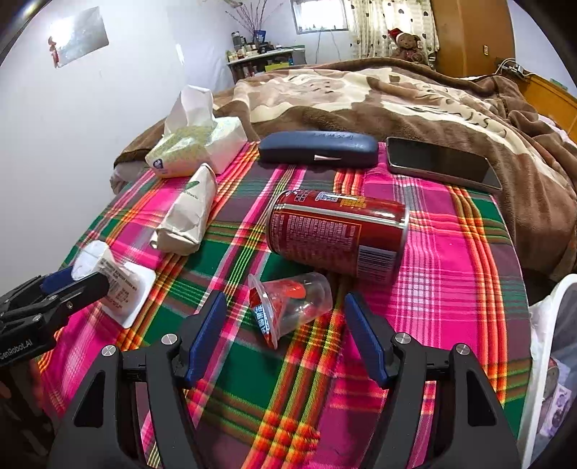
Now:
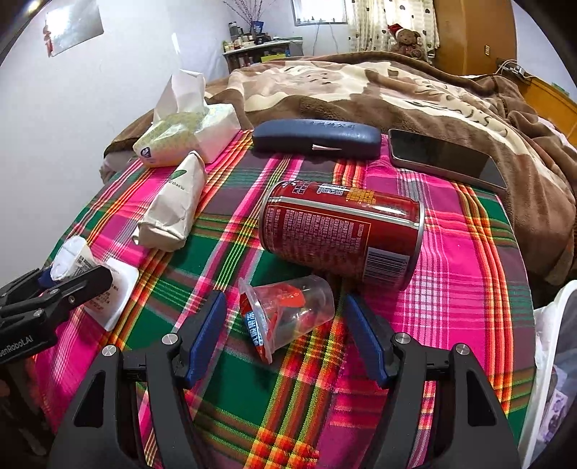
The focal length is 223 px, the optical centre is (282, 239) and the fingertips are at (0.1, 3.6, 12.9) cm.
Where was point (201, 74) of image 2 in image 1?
[208, 91]
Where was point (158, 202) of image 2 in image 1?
[174, 210]
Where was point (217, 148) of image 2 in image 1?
[226, 160]
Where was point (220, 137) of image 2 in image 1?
[228, 150]
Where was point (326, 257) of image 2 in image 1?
[324, 256]
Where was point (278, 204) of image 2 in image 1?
[282, 210]
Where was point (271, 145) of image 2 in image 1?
[276, 157]
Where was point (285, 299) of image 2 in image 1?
[289, 291]
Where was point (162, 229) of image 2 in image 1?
[178, 234]
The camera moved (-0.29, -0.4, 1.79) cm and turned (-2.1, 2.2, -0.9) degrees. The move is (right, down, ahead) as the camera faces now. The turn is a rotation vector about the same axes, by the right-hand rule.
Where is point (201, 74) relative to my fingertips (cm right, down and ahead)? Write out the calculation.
Match in image 1: (208, 91)
Lens distortion: too large to triangulate
Depth by eye ≈ 18.7 cm
Right of the camera ≈ -9.2 cm
Down from the camera ≈ -18.5 cm
From the fingertips = (right, down, depth) − fingertips = (-9.2, -18.5, 18.7) − (0.1, 3.6, 12.9) = (-9.3, -22.1, 5.8) cm
Between the fingers? no
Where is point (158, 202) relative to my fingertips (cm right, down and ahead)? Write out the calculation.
Match in image 1: (174, 210)
Lens distortion: too large to triangulate
Depth by eye ≈ 14.3 cm
Right of the camera ≈ -9.0 cm
Down from the camera ≈ -2.7 cm
From the fingertips = (right, down, depth) − fingertips = (-9.0, -2.7, 14.3) − (0.1, 3.6, 12.9) = (-9.1, -6.3, 1.4) cm
Between the fingers? no
